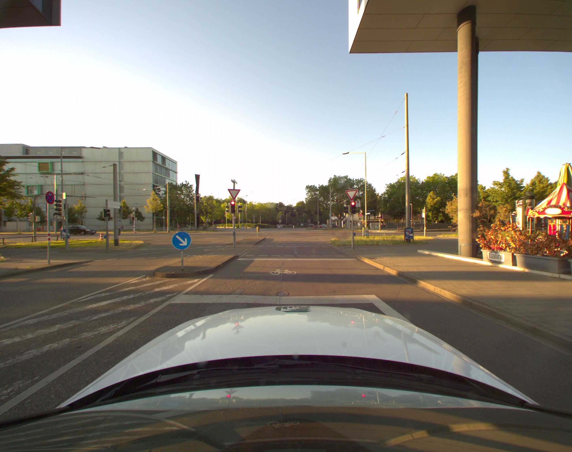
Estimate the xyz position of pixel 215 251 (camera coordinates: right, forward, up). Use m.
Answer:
(-4.49, 12.87, -1.61)

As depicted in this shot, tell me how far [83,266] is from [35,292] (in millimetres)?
5024

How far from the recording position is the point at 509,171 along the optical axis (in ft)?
74.0

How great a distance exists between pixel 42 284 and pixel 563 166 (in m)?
20.1

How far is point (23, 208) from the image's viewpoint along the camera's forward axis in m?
37.1

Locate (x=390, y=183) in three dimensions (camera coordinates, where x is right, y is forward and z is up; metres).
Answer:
(34.42, 73.04, 13.89)

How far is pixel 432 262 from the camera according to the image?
26.6ft

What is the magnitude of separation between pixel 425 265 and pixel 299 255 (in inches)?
229

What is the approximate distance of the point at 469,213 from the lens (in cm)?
919

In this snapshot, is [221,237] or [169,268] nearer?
[169,268]

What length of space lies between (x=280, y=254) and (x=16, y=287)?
9166mm

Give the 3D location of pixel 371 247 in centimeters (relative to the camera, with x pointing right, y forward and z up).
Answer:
(547, 1433, -154)

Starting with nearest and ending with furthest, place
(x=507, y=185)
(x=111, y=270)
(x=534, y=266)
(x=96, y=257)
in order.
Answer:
(x=534, y=266) → (x=111, y=270) → (x=96, y=257) → (x=507, y=185)

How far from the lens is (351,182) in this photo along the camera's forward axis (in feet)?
224

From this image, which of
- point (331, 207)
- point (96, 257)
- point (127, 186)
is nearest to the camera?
point (96, 257)

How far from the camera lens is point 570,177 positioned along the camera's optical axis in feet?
30.6

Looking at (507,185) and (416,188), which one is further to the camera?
(416,188)

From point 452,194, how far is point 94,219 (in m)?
91.5

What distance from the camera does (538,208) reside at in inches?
294

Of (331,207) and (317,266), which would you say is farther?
(331,207)

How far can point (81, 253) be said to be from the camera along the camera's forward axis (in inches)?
555

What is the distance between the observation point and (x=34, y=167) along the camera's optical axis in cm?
6844

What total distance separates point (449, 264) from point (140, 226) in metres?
81.2
